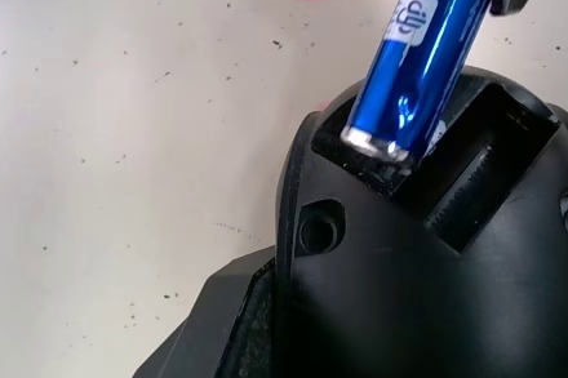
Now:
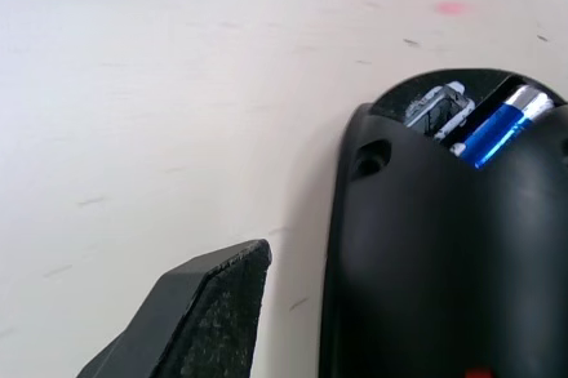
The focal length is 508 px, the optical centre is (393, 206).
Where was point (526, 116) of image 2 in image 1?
moved
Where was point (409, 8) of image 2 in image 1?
[271, 1]
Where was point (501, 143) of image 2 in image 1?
moved
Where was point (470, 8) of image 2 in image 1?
out of view
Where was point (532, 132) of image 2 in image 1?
moved
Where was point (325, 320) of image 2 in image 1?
on the gripper
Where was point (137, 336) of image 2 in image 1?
on the gripper
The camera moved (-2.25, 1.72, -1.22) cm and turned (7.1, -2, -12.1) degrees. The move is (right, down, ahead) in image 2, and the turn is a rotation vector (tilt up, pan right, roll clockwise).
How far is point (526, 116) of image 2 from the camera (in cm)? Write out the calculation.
Match in image 1: it moved, so can't triangulate
Depth by eye ≈ 11.1 cm
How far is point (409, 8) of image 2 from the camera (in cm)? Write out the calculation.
Match in image 1: (271, 1)
Lens distortion: small
Corrected for the turn = (271, 1) rotated by (-7.1, 2, 12.1) degrees = (331, 54)
Shift in x = 331 - 409 = -78 px
Pixels from centre = 331 - 393 = -62 px
Depth = (focal length × move right - pixels from centre × move ahead) / shift = (508 × (-2.25) - (-62) × (-1.22)) / (-78) = (-1143 - 75.64) / (-78) = -1218.64 / (-78) = 15.6 cm
